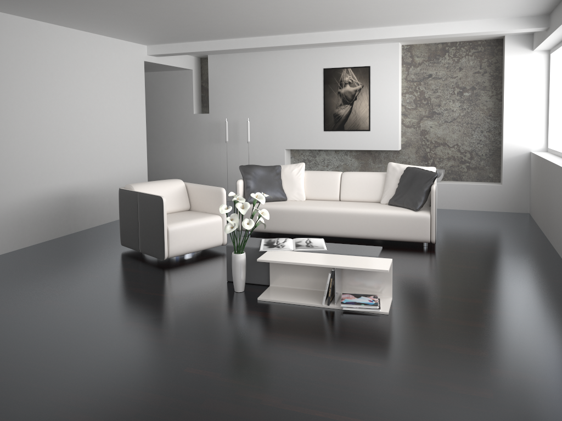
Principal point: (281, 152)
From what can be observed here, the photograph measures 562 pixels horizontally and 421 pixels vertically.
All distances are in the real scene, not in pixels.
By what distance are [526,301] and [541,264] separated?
1063mm

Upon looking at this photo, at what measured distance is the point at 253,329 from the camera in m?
3.14

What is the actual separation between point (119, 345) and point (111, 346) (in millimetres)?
44

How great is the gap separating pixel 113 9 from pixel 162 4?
0.59 metres

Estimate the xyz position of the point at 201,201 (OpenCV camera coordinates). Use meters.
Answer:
(-0.86, 0.53, 5.24)

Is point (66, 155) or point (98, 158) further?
point (98, 158)

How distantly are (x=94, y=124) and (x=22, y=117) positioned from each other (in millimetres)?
1105

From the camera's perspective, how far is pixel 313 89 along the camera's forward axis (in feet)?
25.6

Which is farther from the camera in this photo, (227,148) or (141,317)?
(227,148)

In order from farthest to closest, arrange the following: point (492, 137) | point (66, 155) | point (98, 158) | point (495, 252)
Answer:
point (492, 137), point (98, 158), point (66, 155), point (495, 252)

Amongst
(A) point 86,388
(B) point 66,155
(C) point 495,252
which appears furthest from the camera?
(B) point 66,155

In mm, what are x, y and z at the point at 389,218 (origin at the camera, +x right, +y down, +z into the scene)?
(1147, 704, 5115)

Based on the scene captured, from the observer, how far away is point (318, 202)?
5719 millimetres

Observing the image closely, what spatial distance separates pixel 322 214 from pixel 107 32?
3.56 metres

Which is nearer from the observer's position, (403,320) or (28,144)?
(403,320)

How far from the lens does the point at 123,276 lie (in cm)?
426

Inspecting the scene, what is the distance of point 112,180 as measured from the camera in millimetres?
6601

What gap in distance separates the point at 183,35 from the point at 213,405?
5110 millimetres

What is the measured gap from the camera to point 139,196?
15.7 ft

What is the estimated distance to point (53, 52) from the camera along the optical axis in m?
5.62

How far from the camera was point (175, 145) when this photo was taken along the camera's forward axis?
28.7 ft

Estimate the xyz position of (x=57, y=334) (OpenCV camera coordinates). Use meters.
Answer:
(-1.43, 1.17, 3.10)

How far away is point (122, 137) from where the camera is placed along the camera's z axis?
677 cm
